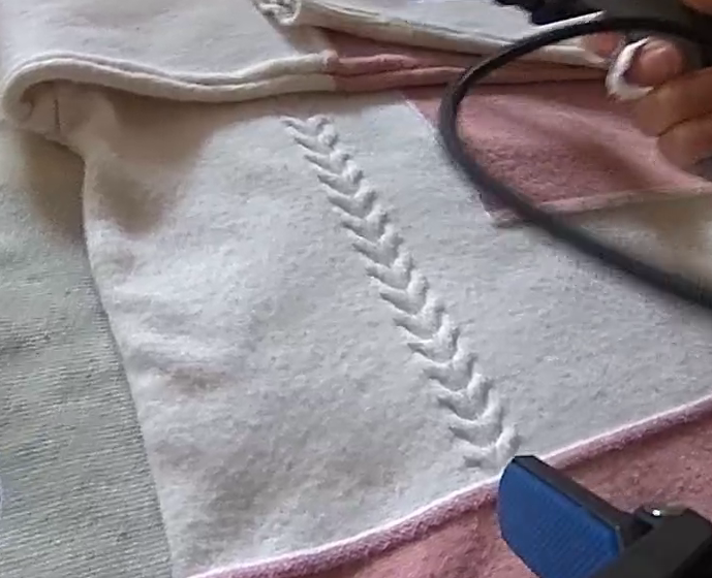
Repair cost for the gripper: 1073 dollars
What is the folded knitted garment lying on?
It is lying on a pale grey-green ribbed cloth.
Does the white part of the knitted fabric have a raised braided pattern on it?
Yes, it does.
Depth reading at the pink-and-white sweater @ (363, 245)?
26.3 cm.
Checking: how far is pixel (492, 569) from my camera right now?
19.9 cm.
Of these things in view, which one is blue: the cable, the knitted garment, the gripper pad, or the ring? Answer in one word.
Pad
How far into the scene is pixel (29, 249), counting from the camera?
22.1 cm.
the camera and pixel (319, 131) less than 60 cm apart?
Yes.
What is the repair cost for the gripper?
1073 dollars
